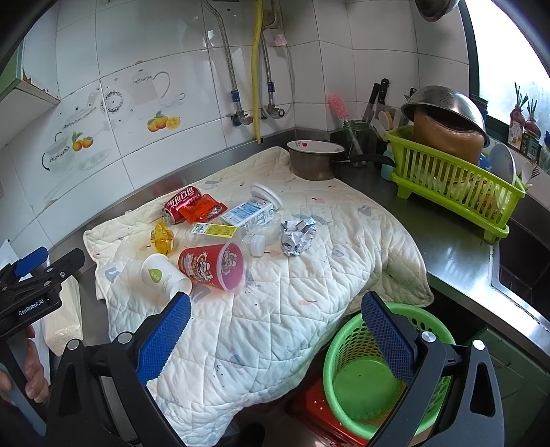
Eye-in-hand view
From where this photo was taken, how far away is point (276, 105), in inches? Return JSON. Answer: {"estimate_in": 26.6}
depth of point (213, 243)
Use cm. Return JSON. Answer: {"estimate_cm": 41.2}
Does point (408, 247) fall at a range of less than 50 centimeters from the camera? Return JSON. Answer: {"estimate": true}
